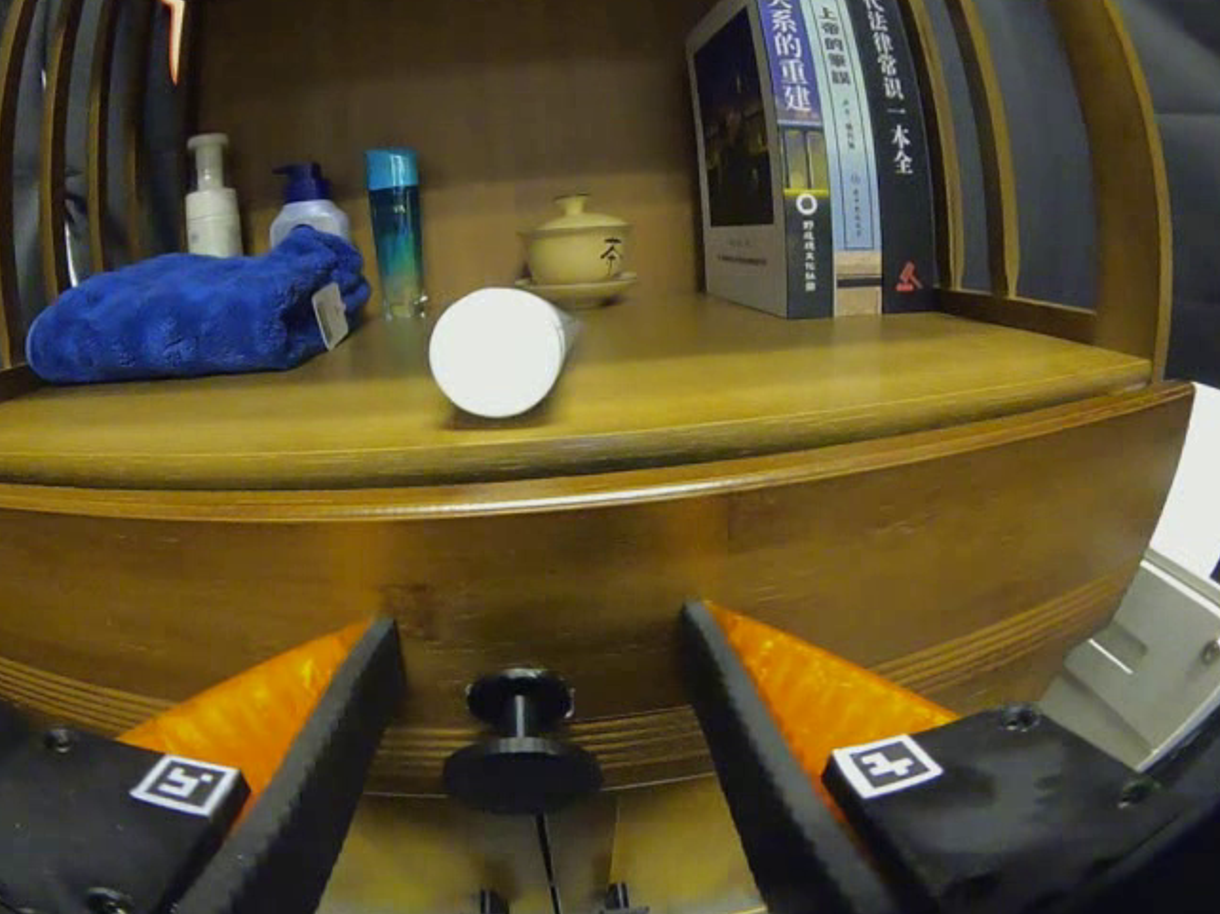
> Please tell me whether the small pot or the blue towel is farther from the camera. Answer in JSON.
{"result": "small pot"}
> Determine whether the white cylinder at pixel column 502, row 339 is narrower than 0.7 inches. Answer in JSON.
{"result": false}
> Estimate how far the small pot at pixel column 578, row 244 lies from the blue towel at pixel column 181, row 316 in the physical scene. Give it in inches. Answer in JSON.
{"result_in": 10.4}
